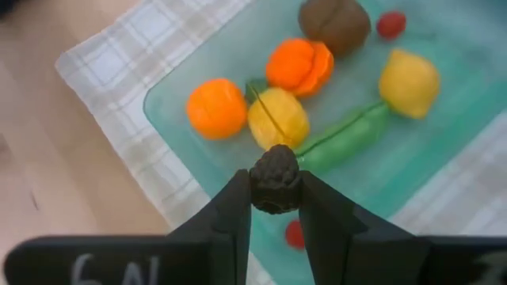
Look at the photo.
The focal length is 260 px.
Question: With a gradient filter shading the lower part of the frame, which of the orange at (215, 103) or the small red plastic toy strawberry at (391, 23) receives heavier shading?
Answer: the orange

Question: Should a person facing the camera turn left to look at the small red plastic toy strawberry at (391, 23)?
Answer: yes

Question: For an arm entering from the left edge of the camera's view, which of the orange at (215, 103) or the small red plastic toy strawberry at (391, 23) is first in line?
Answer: the orange

